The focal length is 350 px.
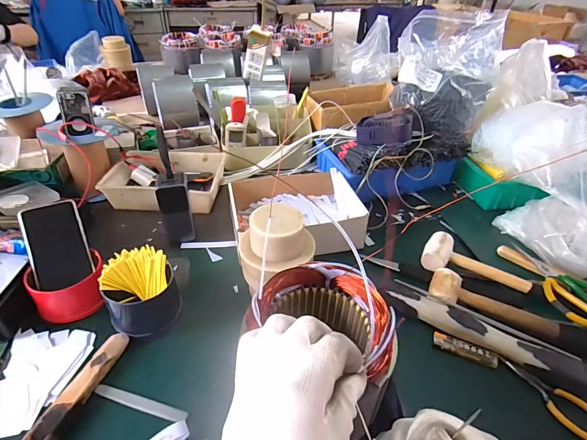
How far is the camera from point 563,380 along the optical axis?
46.4 cm

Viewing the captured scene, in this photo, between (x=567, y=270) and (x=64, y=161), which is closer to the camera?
(x=567, y=270)

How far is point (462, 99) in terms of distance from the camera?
79.5 cm

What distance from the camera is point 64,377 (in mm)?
461

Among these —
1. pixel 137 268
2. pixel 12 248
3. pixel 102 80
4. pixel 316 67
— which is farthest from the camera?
pixel 316 67

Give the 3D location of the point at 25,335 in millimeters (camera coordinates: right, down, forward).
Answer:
(-388, 167, 513)

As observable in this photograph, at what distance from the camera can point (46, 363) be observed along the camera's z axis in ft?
1.550

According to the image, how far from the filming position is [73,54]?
1414mm

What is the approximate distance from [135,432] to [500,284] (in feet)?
1.913

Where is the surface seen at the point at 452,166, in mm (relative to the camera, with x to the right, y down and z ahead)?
(372, -126, 830)

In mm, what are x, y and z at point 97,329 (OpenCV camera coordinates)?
(-291, 163, 525)

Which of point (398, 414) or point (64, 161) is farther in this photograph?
point (64, 161)

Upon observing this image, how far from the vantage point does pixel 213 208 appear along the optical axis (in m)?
0.793

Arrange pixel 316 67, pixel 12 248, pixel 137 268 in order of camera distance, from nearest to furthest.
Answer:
1. pixel 137 268
2. pixel 12 248
3. pixel 316 67

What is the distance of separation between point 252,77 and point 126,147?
0.418 metres

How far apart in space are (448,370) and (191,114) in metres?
0.921

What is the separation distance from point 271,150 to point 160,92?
1.265 ft

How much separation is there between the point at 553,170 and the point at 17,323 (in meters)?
0.916

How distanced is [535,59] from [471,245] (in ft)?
2.065

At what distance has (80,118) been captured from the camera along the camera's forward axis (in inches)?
29.23

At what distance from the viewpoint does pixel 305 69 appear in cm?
127.7

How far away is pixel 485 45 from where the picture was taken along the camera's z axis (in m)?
0.770

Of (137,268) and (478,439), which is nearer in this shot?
(478,439)
